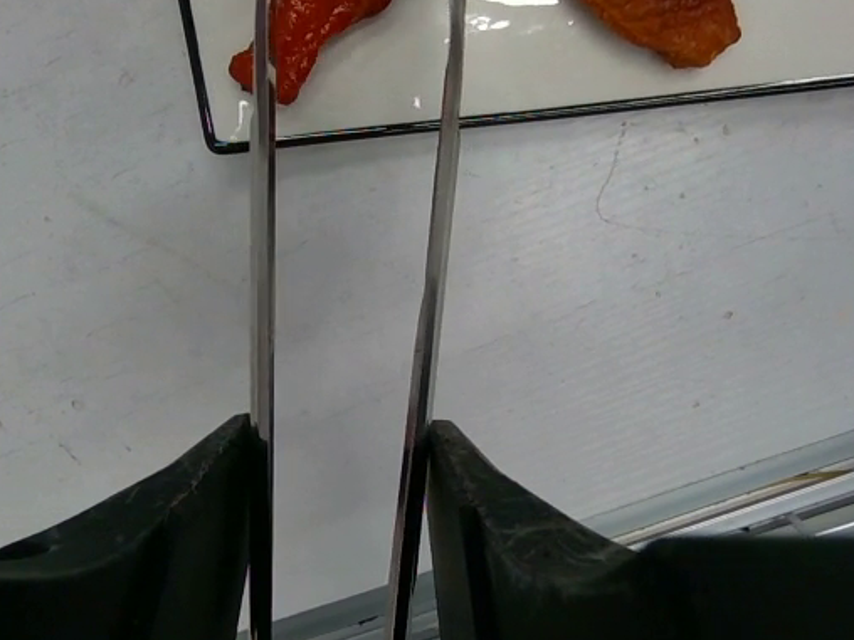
the square plate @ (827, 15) L-R distance from jaws - Right: 136 mm.
the square plate distance along gripper axis - 113 mm.
